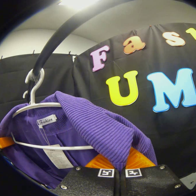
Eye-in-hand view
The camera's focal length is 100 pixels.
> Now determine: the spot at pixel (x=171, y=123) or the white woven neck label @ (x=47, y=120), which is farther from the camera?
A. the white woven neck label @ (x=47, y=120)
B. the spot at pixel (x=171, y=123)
B.
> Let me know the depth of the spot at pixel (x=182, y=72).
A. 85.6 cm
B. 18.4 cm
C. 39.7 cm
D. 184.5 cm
C.
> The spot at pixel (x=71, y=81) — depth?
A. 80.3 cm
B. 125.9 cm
B.
